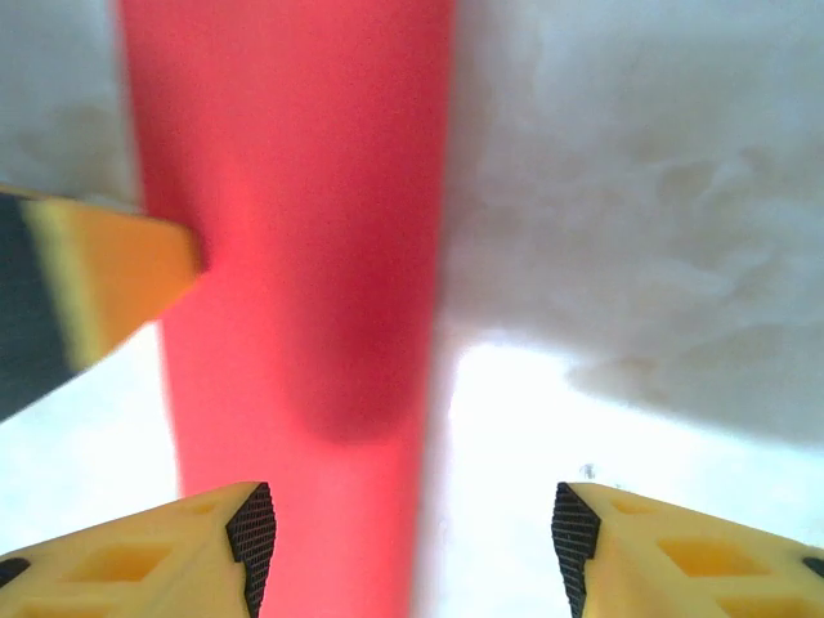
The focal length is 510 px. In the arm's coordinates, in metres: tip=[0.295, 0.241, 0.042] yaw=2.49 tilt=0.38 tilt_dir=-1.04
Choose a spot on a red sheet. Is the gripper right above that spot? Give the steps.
Red sheet: pixel (290, 116)
Where the gripper would land: (464, 417)
Offset right in the image ≈ -0.042 m
Offset up in the image ≈ 0.070 m
Image right, in the arm's axes = (cos(yaw), sin(yaw)) = (cos(2.49), sin(2.49)) = (-0.795, 0.606)
Image up, in the arm's axes = (-sin(yaw), cos(yaw)) = (-0.606, -0.795)
Move = offset right * image right + offset up * image up = -0.042 * (-0.795, 0.606) + 0.070 * (-0.606, -0.795) = (-0.009, -0.081) m
Target = tip + move = (0.295, 0.241) + (-0.009, -0.081) = (0.286, 0.160) m
Length of the move = sqrt((-0.009)^2 + (-0.081)^2) = 0.081 m
Lined up (within 0.02 m)? 0.081 >= 0.02, so no
